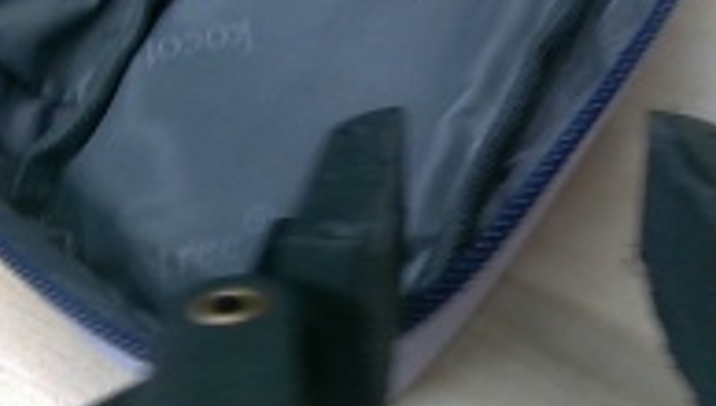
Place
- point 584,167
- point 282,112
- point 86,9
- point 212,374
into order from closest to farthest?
point 212,374, point 584,167, point 282,112, point 86,9

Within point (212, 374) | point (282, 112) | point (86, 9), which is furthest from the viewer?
point (86, 9)

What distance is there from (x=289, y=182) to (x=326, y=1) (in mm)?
42

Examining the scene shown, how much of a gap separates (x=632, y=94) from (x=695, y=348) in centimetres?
7.1

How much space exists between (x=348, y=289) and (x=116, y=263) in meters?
0.11

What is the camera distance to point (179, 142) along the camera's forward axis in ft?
0.58

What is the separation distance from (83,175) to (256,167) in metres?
0.04

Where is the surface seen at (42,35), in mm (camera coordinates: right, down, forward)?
(-72, -39, 192)

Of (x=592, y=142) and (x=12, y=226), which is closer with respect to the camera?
(x=592, y=142)

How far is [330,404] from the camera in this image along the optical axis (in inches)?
3.13

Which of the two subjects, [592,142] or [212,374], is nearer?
[212,374]

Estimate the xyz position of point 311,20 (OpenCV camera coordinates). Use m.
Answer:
(-0.010, -0.040, 0.174)

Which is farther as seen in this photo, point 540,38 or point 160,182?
point 160,182

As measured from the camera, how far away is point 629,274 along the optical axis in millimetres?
137

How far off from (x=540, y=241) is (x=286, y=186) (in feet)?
0.17

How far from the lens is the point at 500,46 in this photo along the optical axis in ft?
0.49

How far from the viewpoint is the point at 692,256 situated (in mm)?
81

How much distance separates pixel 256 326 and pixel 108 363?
0.10 m

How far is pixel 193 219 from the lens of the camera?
0.552 feet

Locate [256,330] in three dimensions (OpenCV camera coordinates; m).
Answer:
(-0.008, 0.010, 0.070)

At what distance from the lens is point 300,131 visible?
0.17 m

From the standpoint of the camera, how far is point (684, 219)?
0.08 m

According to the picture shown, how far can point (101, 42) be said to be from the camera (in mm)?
192
